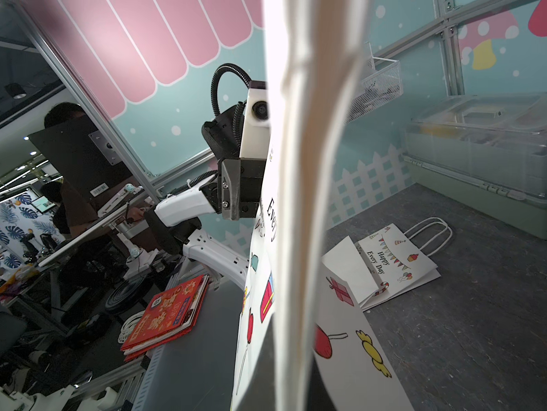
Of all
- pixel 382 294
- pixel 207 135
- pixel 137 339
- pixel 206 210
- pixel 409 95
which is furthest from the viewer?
pixel 137 339

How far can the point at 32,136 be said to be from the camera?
2.314 feet

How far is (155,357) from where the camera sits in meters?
0.75

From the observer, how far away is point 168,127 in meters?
0.72

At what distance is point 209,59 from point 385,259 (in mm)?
712

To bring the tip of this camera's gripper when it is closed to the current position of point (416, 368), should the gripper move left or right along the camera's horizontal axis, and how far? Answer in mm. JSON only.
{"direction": "right", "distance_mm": 247}

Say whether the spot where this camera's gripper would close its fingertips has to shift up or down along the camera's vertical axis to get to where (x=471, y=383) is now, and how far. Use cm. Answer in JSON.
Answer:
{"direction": "down", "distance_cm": 21.0}

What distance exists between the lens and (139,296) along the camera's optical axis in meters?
1.56

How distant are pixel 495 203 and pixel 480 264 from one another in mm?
140

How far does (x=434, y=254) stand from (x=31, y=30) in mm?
1119

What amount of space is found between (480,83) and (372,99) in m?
0.36

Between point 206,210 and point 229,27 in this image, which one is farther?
point 229,27

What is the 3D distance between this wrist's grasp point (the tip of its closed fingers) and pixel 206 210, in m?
0.38

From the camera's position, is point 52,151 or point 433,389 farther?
point 52,151

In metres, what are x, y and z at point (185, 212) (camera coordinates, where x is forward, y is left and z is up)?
(0.488, 0.180, -0.012)

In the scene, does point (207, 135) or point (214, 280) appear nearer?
point (207, 135)

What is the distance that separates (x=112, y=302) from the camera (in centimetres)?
158.4

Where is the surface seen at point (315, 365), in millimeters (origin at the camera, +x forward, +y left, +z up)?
(66, -12, -42)

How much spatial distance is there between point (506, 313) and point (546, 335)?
50mm

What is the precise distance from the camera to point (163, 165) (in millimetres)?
762

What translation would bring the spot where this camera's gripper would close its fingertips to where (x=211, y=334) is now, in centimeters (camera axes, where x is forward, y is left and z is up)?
(61.0, 18.7, -30.9)

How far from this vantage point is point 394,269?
0.56 metres

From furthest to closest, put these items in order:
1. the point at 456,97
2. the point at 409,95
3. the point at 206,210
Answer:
the point at 409,95 → the point at 456,97 → the point at 206,210

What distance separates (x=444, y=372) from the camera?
0.38 m

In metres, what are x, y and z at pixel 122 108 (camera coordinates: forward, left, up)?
(0.692, 0.439, 0.266)

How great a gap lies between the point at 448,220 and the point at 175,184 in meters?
0.83

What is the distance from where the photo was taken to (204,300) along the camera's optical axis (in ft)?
2.82
